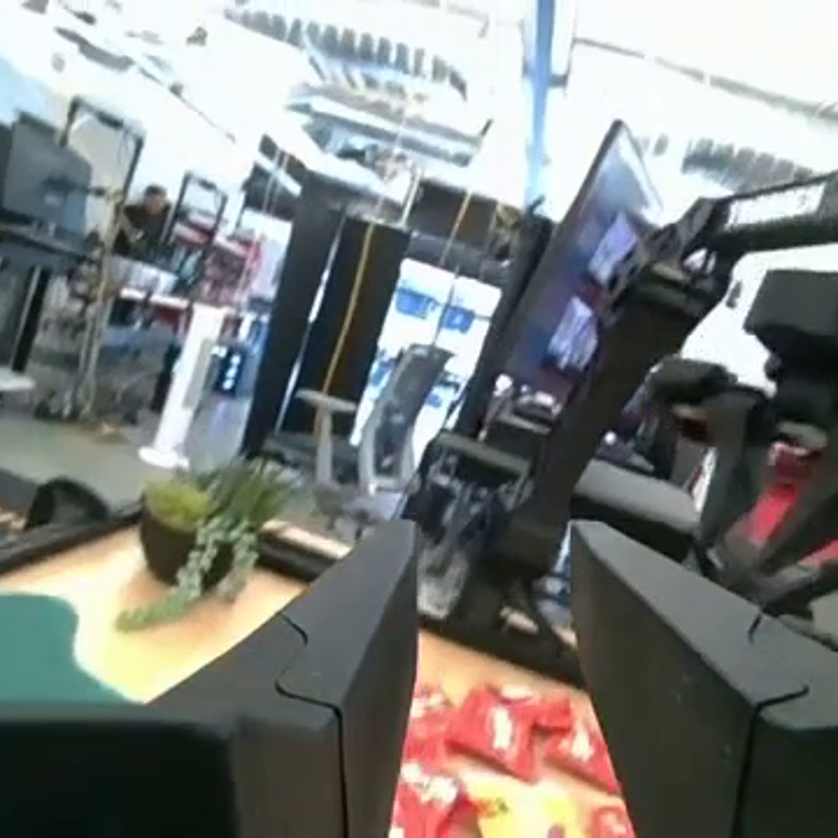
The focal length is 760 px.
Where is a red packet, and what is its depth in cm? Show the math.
Pixel: (492, 729)
Edge pixels: (457, 710), (534, 748)
Size in pixels = sqrt((534 - 457)^2 + (748 - 710)^2) = 86 px
Actual size ≈ 6.4 cm
Distance = focal length * actual size / size in pixels = 760 * 6.4 / 86 = 56.6 cm
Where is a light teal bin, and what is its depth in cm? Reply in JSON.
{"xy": [10, 662], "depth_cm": 39.2}
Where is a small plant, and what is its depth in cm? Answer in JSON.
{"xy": [217, 503], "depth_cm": 67.4}
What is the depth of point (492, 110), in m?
4.401
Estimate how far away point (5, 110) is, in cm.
403.7
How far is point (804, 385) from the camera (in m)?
0.379
